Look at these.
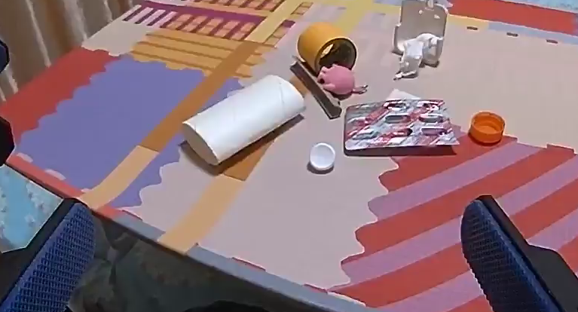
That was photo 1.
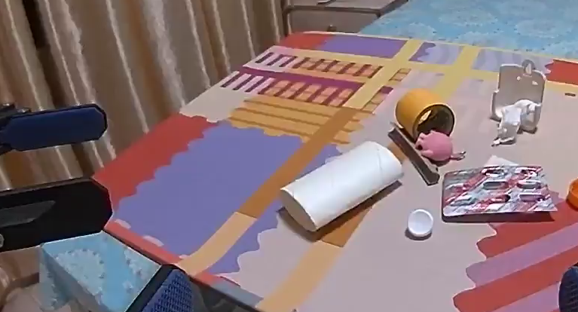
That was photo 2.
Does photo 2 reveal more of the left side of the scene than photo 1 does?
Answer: Yes.
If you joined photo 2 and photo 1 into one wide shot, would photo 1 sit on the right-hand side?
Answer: Yes.
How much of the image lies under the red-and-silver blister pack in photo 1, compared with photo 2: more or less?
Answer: More.
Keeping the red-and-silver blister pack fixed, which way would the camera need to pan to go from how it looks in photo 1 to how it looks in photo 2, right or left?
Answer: Left.
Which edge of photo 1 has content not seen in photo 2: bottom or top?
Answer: Bottom.
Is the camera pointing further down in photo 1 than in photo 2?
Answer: Yes.
